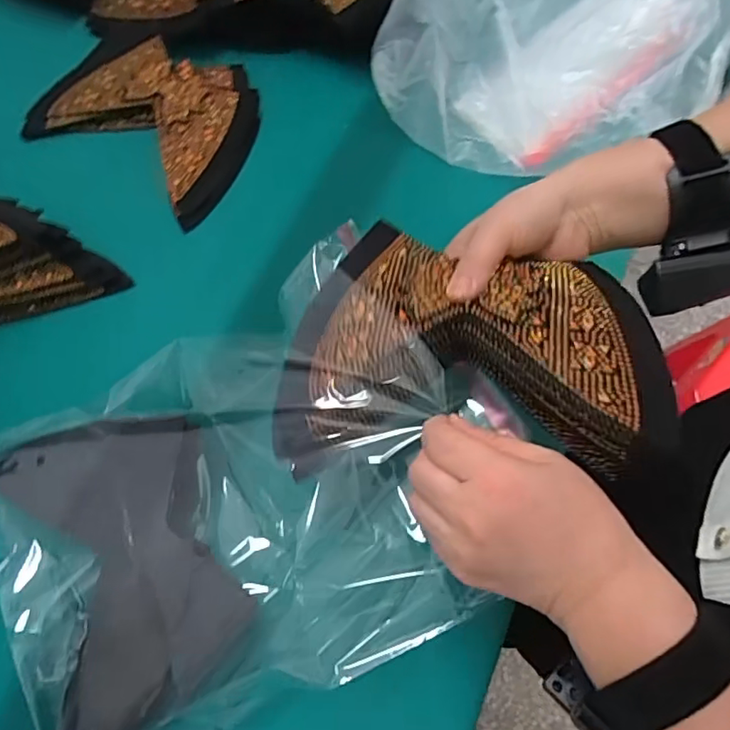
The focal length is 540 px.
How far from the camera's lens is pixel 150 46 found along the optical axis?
1.824 ft

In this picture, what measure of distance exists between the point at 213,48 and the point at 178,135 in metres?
0.118

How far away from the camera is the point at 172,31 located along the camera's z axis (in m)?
0.562

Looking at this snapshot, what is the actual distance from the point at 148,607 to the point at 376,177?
0.440 meters

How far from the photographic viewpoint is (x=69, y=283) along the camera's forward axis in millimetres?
456

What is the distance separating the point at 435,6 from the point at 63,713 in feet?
2.119

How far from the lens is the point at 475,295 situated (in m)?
0.336

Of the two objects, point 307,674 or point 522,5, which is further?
point 522,5

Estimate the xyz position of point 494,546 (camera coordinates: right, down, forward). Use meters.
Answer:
(0.059, 0.084, 0.251)

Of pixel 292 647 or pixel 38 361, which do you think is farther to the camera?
pixel 38 361

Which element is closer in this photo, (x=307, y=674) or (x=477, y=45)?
(x=307, y=674)

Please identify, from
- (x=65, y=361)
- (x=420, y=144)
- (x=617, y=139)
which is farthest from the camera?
(x=65, y=361)

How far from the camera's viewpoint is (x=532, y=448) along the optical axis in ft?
0.923

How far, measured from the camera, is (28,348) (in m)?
0.591

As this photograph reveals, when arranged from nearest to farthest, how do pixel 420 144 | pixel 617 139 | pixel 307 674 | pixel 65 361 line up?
pixel 307 674, pixel 617 139, pixel 420 144, pixel 65 361

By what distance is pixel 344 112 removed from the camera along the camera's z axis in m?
0.561

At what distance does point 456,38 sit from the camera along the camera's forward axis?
0.519 m

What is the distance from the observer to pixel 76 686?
34.1 centimetres

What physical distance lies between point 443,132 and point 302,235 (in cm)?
16.8

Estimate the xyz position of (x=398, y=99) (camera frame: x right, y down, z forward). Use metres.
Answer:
(0.029, -0.245, 0.528)

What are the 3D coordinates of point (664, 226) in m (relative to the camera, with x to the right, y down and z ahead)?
(0.178, -0.082, 0.351)

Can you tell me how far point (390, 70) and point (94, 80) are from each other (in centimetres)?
29.5

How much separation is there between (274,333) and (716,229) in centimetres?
28.6
